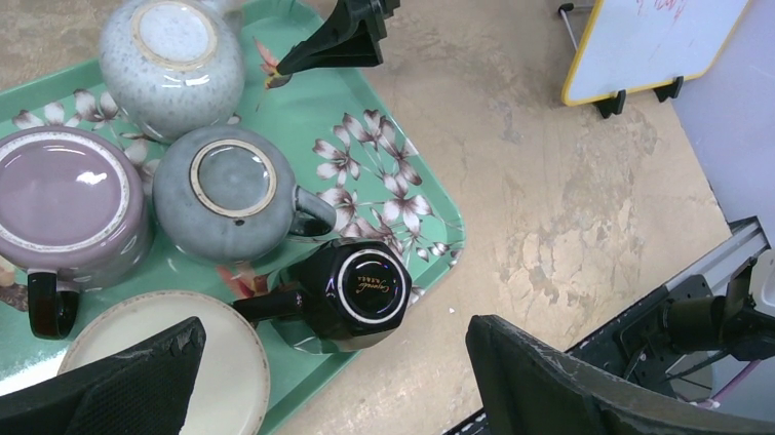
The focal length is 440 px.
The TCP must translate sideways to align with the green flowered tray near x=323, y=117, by 3 centimetres left.
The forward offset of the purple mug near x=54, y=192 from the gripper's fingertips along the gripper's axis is 10 centimetres.
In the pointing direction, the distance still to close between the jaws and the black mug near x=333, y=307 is 7 centimetres.
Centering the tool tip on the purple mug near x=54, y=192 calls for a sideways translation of 16 centimetres left.
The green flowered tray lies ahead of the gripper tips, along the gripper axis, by 29 centimetres.
